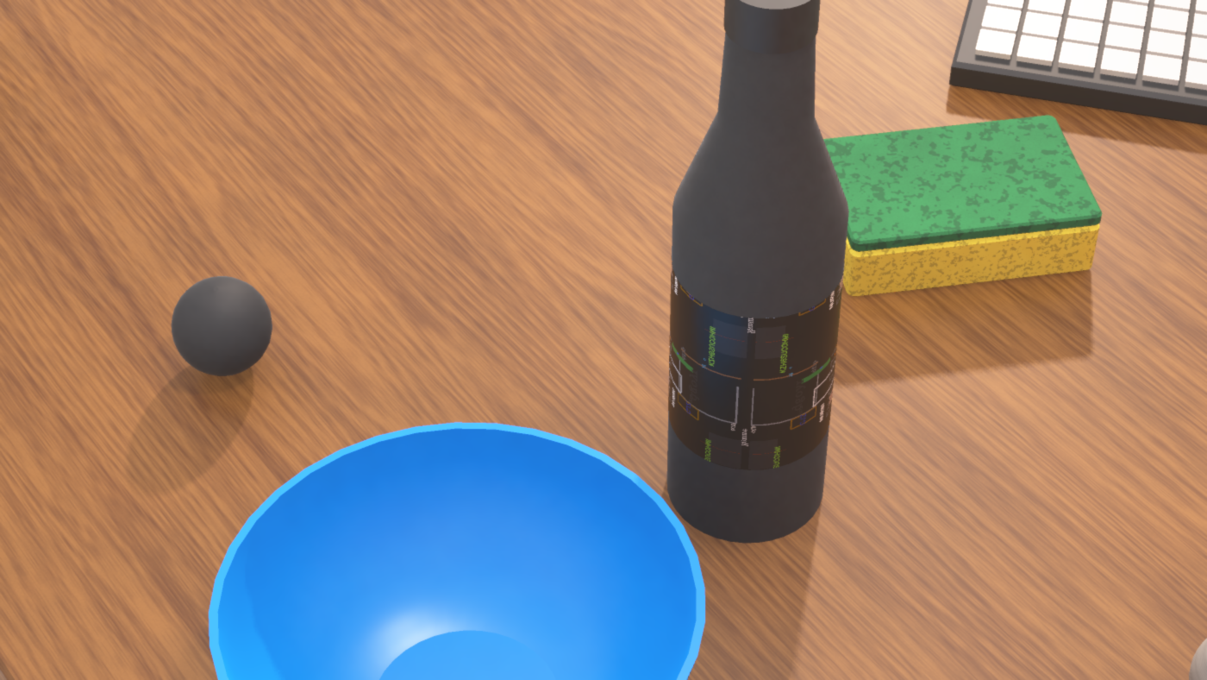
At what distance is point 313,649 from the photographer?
78.4 cm

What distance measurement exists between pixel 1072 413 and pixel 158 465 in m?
0.358

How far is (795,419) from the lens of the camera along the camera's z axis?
0.799 metres

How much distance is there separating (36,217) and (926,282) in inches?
15.12

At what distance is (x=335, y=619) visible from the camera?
0.795 meters

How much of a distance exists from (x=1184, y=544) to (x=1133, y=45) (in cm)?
29.0

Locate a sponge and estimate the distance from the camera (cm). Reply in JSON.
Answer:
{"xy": [963, 205], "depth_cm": 93.0}

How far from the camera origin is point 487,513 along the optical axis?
812mm

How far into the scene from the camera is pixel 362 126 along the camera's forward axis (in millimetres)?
1021

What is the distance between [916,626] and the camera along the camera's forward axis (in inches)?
31.89

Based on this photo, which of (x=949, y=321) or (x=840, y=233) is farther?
(x=949, y=321)

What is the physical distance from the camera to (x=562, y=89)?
3.414 ft

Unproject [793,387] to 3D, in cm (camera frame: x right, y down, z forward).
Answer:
(6.7, 1.7, 78.7)

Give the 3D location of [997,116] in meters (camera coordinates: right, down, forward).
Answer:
(0.179, -0.102, 1.024)

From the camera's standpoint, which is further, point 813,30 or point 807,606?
point 807,606

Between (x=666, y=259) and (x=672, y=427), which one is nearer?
(x=672, y=427)

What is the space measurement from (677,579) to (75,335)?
301 mm

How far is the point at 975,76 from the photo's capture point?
103.2 centimetres
